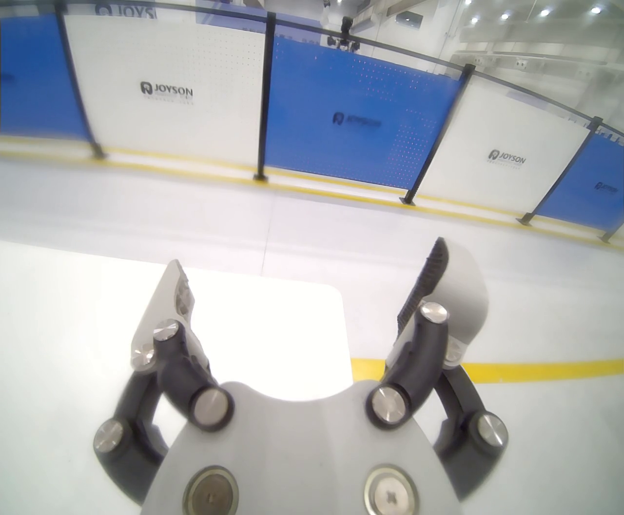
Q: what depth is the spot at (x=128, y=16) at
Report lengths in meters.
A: Somewhere near 1.408 m.
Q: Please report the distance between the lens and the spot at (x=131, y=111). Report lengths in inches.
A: 71.0 in.
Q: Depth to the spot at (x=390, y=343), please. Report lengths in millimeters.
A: I'd estimate 1148 mm.
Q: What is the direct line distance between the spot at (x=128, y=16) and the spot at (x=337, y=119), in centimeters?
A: They're about 160.2 cm apart.
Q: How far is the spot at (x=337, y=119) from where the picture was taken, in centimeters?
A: About 187.0 cm.
